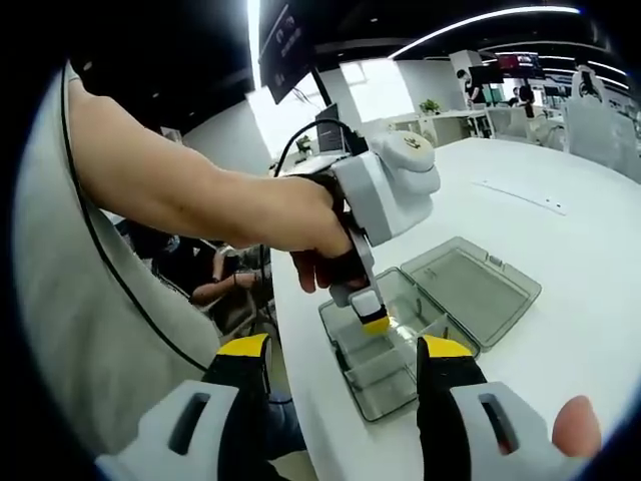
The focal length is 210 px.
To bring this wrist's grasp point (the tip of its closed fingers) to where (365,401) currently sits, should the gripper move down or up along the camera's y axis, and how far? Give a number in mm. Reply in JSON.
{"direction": "down", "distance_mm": 110}

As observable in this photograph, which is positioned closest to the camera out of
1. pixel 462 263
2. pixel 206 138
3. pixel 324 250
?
pixel 324 250

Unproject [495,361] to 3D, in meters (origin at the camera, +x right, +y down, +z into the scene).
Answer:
(0.166, 0.123, 0.149)

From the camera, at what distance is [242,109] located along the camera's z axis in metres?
3.41

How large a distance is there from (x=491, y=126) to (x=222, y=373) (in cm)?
237.7

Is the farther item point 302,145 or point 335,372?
point 302,145

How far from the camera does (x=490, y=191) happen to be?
41.7 cm

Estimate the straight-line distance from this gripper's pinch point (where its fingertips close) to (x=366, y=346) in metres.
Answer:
0.13

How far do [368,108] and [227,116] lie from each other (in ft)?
10.13

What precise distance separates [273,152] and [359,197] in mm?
4426

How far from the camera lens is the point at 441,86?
3.92 m

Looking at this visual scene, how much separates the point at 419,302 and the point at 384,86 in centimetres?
533.9

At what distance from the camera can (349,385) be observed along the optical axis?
16.2 centimetres

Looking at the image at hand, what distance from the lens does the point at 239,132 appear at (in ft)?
11.79

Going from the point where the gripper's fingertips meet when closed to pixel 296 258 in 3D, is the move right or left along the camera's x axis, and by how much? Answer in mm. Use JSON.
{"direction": "left", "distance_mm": 48}

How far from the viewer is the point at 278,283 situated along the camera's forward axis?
16.77 inches

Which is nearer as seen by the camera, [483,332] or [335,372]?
[483,332]

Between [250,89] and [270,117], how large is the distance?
0.83 metres

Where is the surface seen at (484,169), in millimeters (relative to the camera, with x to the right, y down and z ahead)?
(475, -239, 531)

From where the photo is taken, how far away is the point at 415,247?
14.35 inches

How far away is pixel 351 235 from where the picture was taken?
15.1 centimetres

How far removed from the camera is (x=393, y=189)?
136 mm

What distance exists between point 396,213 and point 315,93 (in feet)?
15.36

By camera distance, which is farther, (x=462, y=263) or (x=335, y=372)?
(x=462, y=263)

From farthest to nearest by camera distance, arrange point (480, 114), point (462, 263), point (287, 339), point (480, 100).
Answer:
point (480, 100) > point (480, 114) > point (287, 339) > point (462, 263)

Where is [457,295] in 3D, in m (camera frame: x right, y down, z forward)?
(0.148, 0.063, 0.226)

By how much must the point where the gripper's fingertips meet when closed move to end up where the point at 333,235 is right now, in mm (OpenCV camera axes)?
(-14, -61, 16)
